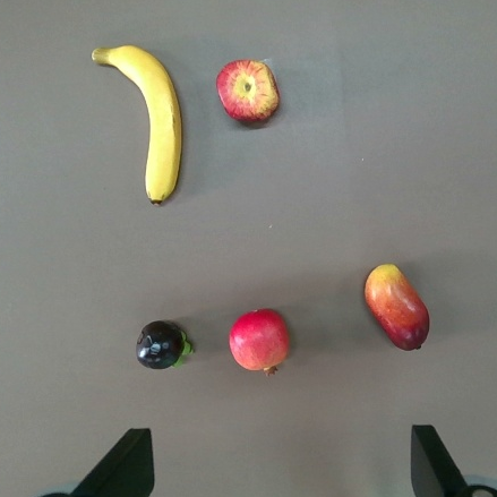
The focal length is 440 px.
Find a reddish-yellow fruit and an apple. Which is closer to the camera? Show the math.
Reddish-yellow fruit: at (395, 305), depth ≈ 55.7 cm
Apple: at (247, 90), depth ≈ 49.1 cm
Compare the depths: 49.1 < 55.7
Answer: apple
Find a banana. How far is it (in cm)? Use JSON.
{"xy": [134, 61], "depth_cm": 50.7}
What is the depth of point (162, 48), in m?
0.529
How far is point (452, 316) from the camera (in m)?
0.613
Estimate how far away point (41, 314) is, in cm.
59.5
